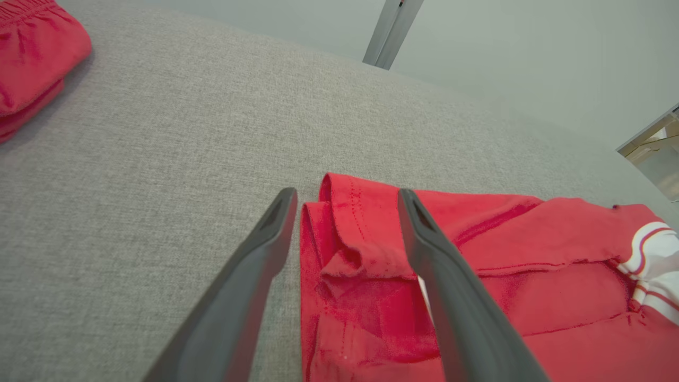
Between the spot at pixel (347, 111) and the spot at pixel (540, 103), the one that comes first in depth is the spot at pixel (347, 111).
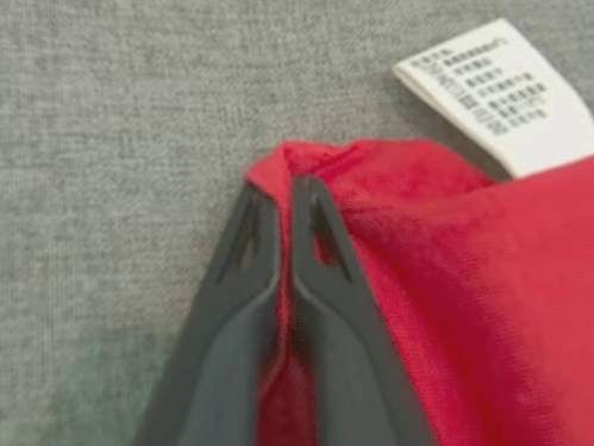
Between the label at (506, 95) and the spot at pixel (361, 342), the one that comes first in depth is the spot at pixel (361, 342).
